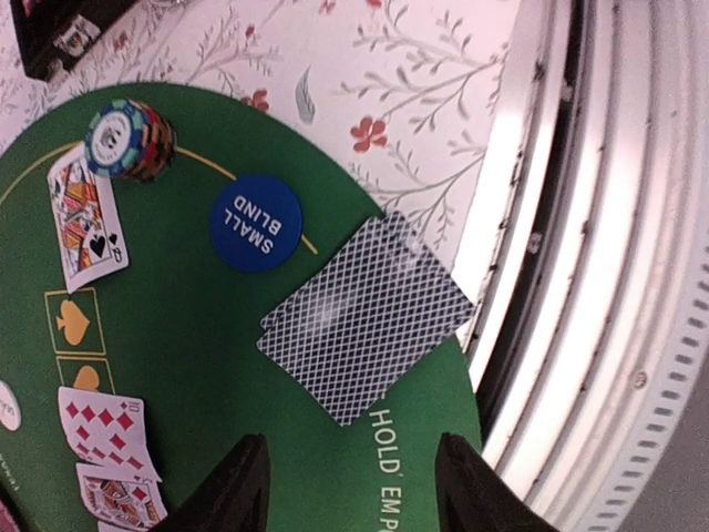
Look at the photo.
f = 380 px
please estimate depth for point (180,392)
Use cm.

That's 19.1 cm.

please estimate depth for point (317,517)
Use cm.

That's 18.4 cm.

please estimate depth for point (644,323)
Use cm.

That's 15.8 cm.

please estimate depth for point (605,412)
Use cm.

That's 16.3 cm.

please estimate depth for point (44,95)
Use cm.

That's 20.0 cm.

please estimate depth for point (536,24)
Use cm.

That's 16.1 cm.

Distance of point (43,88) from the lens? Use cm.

Depth: 20.0 cm.

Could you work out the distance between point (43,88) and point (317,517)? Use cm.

35.4 cm

